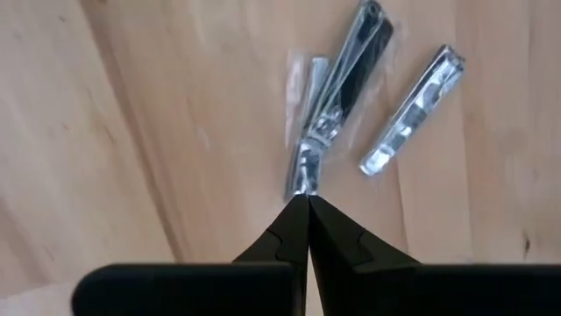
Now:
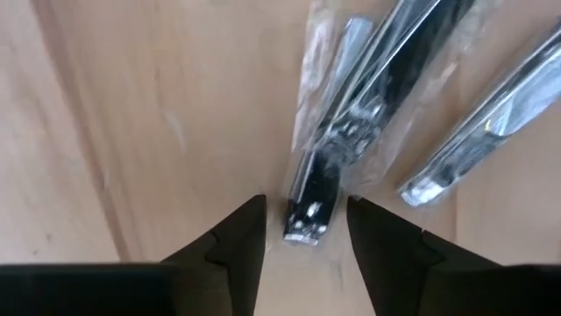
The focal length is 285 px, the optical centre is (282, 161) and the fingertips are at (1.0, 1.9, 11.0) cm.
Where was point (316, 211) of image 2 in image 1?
[307, 185]
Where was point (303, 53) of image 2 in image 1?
[286, 81]
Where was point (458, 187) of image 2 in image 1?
[397, 160]
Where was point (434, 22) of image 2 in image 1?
[365, 56]
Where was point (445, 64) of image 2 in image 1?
[377, 79]
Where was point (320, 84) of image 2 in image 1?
[300, 101]
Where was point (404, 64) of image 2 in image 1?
[351, 84]
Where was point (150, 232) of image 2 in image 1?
[190, 218]
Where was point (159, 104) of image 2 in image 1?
[191, 121]
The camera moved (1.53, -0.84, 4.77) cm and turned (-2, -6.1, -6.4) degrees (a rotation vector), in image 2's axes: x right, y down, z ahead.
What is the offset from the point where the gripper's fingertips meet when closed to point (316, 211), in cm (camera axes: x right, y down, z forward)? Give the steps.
Match in image 1: (307, 185)
Lens distortion: small
Without the rotation = (307, 185) rotated by (2, 6.1, 6.4) degrees = (335, 180)
Parallax in y = 180 − 211 = -31 px
Pixels from centre = 180 − 161 = 19 px
Depth = (focal length × move down − pixels from centre × move ahead) / parallax = (285 × (-0.84) − 19 × 4.77) / (-31) = (-239.4 − 90.63) / (-31) = -330.03 / (-31) = 10.6 cm
Right of the camera = (x − centre x) × depth / focal length = (316 − 282) × 10.6 / 285 = 1.3 cm
Down from the camera = (y − centre y) × depth / focal length = (211 − 161) × 10.6 / 285 = 1.9 cm
From the fingertips = (right, down, depth) − fingertips = (1.3, 1.9, 10.6) − (1.0, 1.9, 11.0) = (0.3, 0.0, -0.4) cm
Between the fingers? yes
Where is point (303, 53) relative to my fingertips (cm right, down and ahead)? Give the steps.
Match in image 1: (286, 81)
Lens distortion: small
Without the rotation = (286, 81) rotated by (2, 6.1, 6.4) degrees = (326, 72)
Parallax in x = 326 − 303 = 23 px
Pixels from centre = 326 − 282 = 44 px
Depth = (focal length × move right − pixels from centre × move ahead) / parallax = (285 × 1.53 − 44 × 4.77) / 23 = (436.05 − 209.88) / 23 = 226.17 / 23 = 9.8 cm
Right of the camera = (x − centre x) × depth / focal length = (303 − 282) × 9.8 / 285 = 0.7 cm
Down from the camera = (y − centre y) × depth / focal length = (53 − 161) × 9.8 / 285 = -3.7 cm
From the fingertips = (right, down, depth) − fingertips = (0.7, -3.7, 9.8) − (1.0, 1.9, 11.0) = (-0.3, -5.6, -1.2) cm
Between the fingers? no
